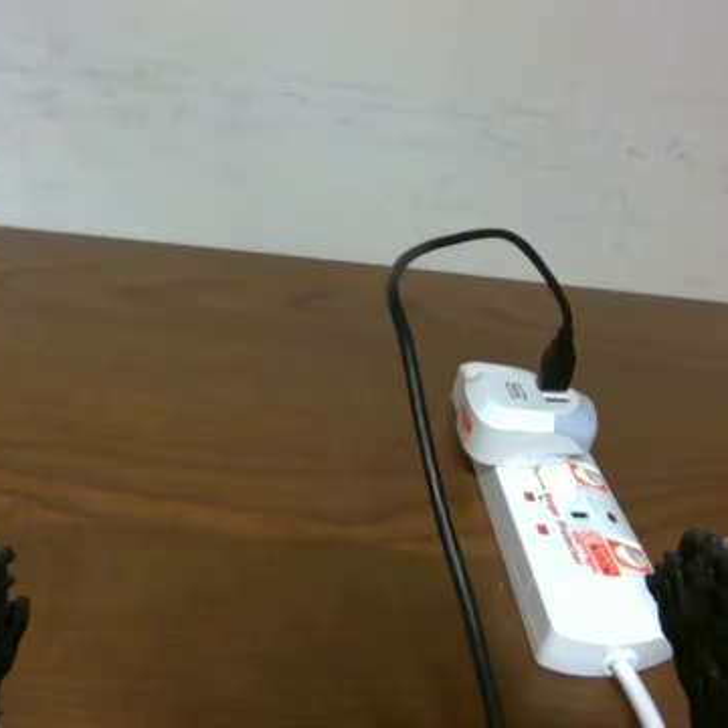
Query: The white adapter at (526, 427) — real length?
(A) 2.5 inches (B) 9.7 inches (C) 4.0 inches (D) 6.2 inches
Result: (D) 6.2 inches
